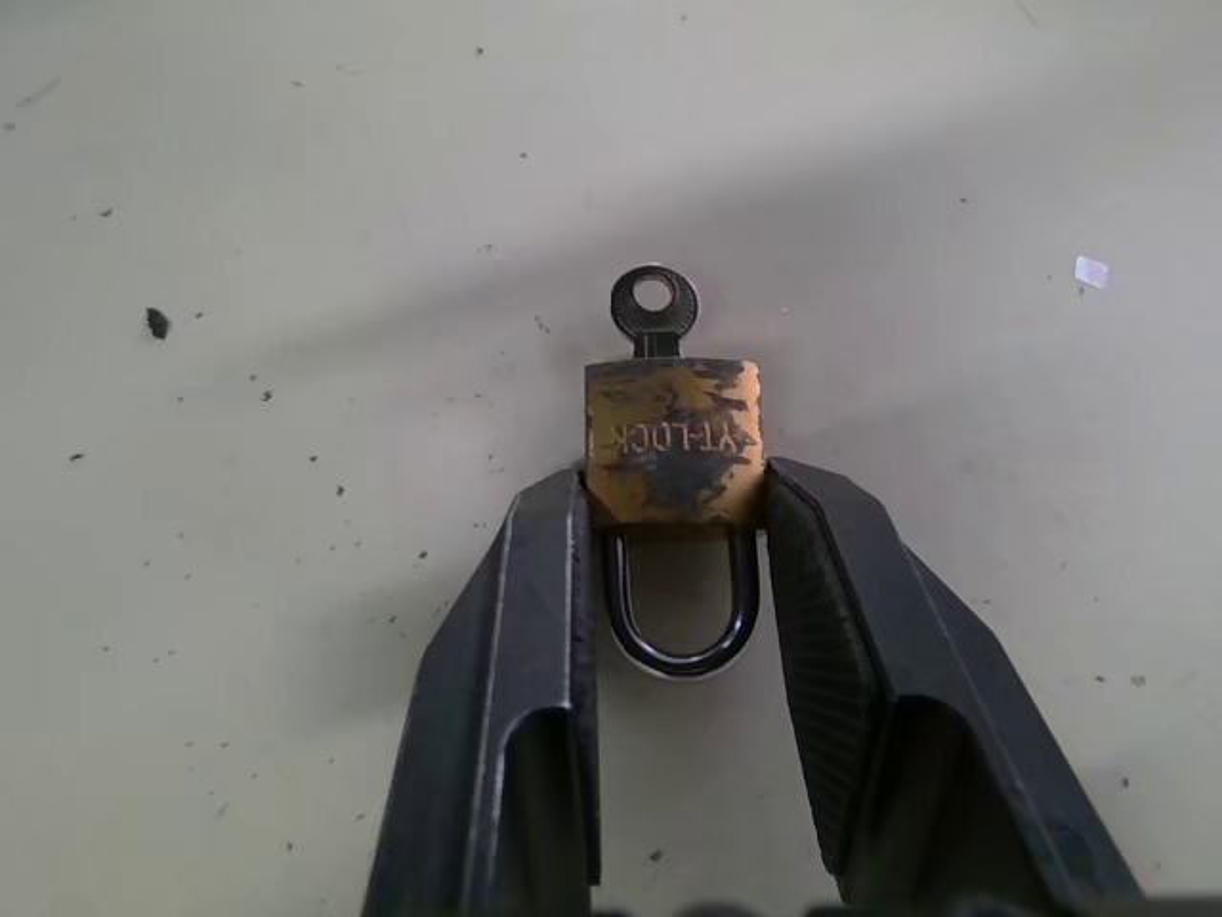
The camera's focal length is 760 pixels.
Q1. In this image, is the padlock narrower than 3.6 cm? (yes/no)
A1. yes

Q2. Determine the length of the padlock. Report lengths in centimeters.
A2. 5.2 cm

